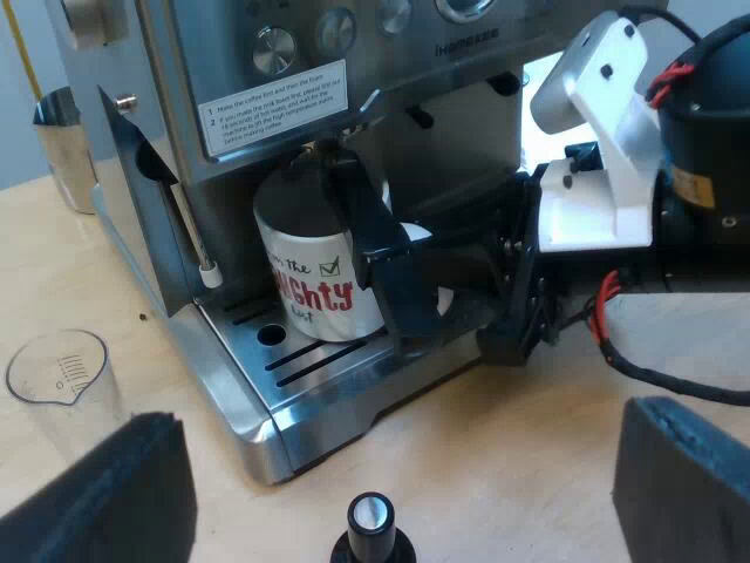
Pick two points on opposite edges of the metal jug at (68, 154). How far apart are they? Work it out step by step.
Actual size ≈ 10.4 cm
Edges: (48, 94), (88, 213)
Size in the image = √((88 - 48)² + (213 - 94)²) = 126 px
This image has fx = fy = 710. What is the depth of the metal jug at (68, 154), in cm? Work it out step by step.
Depth = focal length × actual size / size in the image = 710 × 10.4 / 126 = 58.6 cm
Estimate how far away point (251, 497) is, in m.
0.448
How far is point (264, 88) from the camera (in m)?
0.294
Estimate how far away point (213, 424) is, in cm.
48.7
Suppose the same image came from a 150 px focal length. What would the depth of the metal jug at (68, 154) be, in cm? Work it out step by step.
Depth = focal length × actual size / size in the image = 150 × 10.4 / 126 = 12.4 cm
